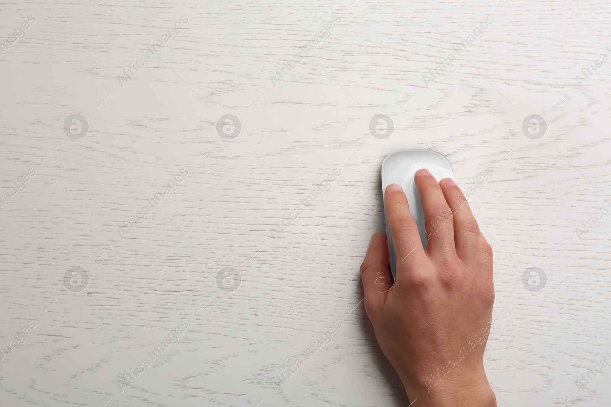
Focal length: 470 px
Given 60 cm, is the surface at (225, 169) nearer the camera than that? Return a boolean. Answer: True
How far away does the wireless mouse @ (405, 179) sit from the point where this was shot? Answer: About 36.1 cm from the camera.
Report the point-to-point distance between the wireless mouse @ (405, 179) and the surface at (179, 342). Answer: 21.4 cm
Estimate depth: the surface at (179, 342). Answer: About 36.4 cm.
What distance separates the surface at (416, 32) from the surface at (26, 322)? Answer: About 38.5 cm apart.
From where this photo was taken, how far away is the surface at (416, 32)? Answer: Close to 38.4 cm.
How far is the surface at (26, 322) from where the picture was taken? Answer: Approximately 36.7 cm.
